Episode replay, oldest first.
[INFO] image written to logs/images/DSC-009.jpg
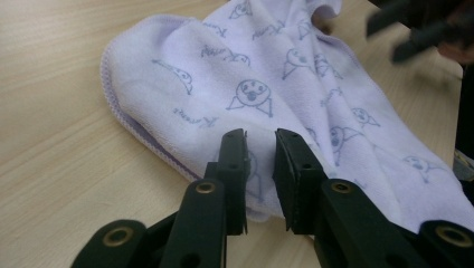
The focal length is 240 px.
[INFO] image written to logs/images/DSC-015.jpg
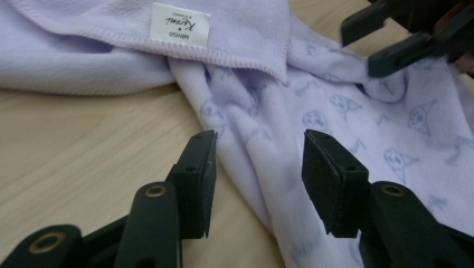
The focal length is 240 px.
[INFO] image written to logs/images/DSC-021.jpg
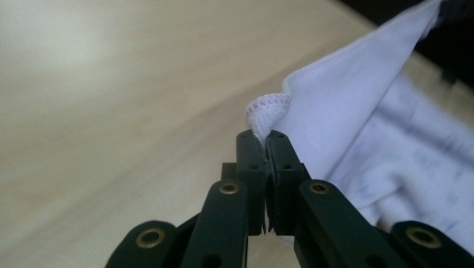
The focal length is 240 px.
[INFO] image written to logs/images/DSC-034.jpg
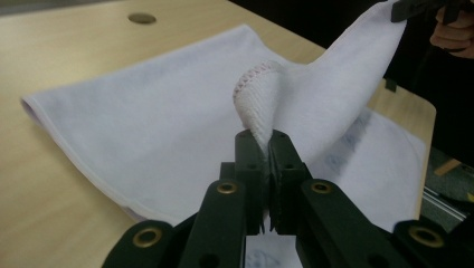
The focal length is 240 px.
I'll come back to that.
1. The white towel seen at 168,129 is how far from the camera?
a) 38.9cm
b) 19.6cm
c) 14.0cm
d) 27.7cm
d) 27.7cm
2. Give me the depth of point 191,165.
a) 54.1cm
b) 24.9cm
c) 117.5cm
b) 24.9cm
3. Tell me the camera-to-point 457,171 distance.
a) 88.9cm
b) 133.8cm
b) 133.8cm
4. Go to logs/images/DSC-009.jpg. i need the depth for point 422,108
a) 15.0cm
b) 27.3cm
b) 27.3cm
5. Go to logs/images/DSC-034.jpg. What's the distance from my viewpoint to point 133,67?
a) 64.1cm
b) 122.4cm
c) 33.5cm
c) 33.5cm
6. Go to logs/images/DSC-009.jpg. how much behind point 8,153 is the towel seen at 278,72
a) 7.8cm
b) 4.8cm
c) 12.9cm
a) 7.8cm
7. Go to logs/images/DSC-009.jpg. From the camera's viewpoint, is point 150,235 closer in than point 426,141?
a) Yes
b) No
a) Yes
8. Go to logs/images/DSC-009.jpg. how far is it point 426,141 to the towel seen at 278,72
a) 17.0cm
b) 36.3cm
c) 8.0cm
a) 17.0cm
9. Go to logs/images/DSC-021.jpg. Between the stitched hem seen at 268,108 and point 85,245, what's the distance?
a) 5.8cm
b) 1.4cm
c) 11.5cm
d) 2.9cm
c) 11.5cm
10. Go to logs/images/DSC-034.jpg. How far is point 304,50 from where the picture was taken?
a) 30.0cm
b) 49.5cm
b) 49.5cm
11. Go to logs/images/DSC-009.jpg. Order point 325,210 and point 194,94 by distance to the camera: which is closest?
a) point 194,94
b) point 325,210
b) point 325,210
